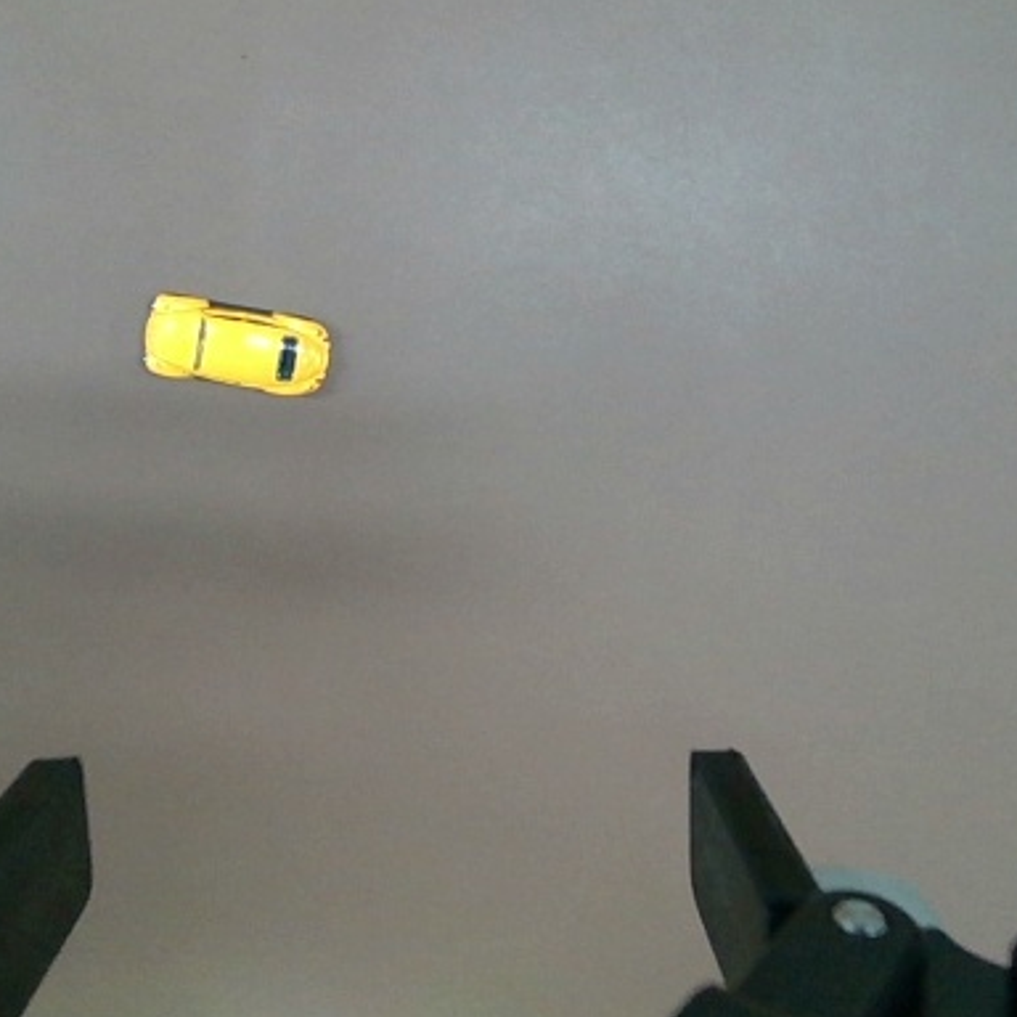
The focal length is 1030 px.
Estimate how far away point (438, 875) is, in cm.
64.4
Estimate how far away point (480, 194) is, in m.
0.59
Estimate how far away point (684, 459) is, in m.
0.61
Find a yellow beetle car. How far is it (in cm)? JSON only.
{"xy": [215, 340], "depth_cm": 56.9}
